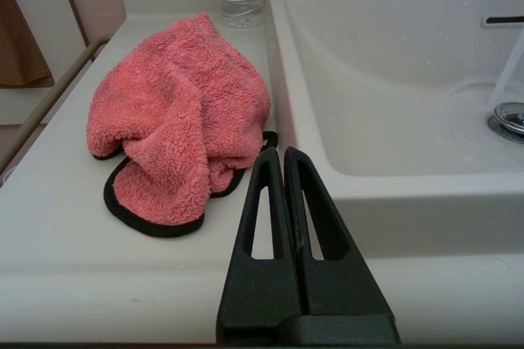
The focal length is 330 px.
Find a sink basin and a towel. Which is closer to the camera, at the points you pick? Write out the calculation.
Sink basin: at (384, 112), depth ≈ 42.4 cm
Towel: at (175, 117), depth ≈ 21.0 cm
Depths: 21.0 < 42.4
Answer: towel
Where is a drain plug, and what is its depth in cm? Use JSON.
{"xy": [523, 120], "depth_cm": 39.7}
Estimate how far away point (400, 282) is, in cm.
18.9
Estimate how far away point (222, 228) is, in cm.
21.9
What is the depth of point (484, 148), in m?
0.379
